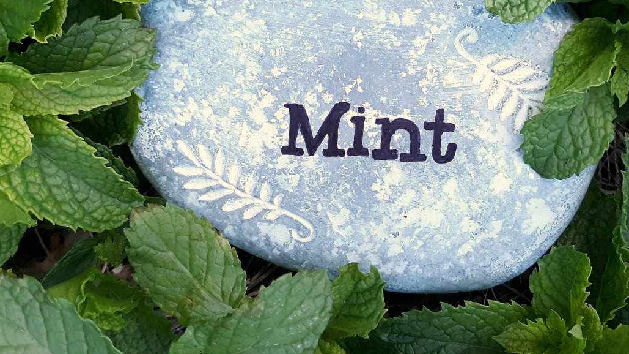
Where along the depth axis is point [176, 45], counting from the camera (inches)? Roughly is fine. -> 14
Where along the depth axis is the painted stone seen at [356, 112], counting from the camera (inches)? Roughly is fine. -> 14
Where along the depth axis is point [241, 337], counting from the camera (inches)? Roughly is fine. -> 12
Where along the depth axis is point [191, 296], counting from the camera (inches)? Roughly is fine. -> 13
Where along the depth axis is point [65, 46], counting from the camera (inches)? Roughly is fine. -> 13
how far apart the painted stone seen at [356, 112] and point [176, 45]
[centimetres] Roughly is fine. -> 7
